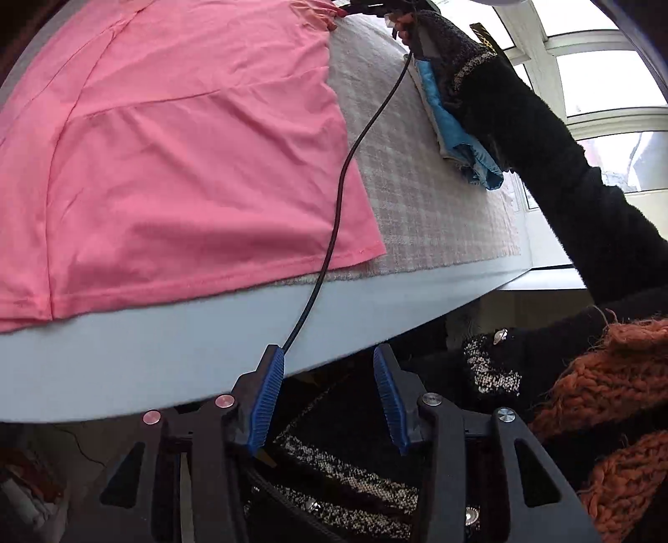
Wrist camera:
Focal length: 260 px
From the camera's point of view, which is nearer: the spot at pixel (373, 77) or the spot at pixel (471, 203)? Format: JSON
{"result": "spot at pixel (373, 77)"}
camera to the spot at pixel (324, 226) longer than camera to the pink shirt located at (188, 158)? Format: JSON
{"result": true}
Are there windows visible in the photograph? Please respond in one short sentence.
Yes, windows are visible in the photograph.
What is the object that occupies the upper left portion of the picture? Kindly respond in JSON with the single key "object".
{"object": "pink garment"}
Along the viewing direction, how far away is the spot at pixel (250, 449)? Measure in cm. Format: JSON
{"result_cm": 6.1}
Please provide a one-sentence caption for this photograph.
A person in dark clothing works at a cloth-covered surface on which a garment is spread, with a two-jawed gripper in the foreground.
